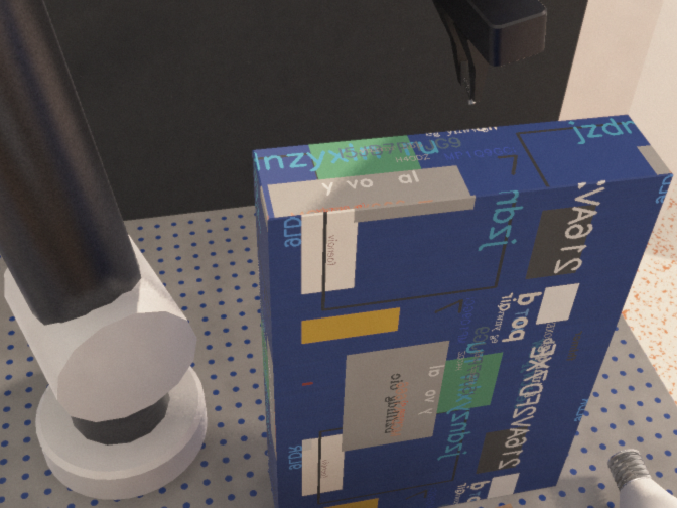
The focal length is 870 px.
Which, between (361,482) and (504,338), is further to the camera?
(361,482)

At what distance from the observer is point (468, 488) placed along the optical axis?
62.8cm

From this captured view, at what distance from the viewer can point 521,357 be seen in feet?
1.732

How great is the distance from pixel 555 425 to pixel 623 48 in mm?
1284

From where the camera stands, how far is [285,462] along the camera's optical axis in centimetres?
55.4

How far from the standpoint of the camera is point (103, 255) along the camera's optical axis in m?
0.512

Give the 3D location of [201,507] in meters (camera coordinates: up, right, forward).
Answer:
(-0.184, -0.099, 0.635)

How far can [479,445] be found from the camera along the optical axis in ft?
1.932

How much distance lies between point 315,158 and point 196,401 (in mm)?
285

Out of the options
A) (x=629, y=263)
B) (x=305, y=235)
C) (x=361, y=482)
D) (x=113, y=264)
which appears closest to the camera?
(x=305, y=235)

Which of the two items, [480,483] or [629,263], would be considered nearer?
[629,263]

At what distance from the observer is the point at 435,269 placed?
0.457 metres

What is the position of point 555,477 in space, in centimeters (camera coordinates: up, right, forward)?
(-16.7, 16.2, 64.3)

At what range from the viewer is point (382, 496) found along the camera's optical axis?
2.000 ft

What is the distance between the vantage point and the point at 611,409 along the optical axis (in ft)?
2.317

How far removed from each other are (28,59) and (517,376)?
1.094 ft

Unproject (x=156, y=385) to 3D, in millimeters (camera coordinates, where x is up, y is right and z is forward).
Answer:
(-88, -121, 584)

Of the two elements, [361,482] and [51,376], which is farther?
[361,482]

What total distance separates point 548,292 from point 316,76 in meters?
0.375

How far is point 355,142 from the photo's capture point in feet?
1.490

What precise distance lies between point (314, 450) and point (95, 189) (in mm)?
210

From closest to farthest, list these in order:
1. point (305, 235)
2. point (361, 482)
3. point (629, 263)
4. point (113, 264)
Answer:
1. point (305, 235)
2. point (629, 263)
3. point (113, 264)
4. point (361, 482)

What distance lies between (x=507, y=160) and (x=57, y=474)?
15.91 inches
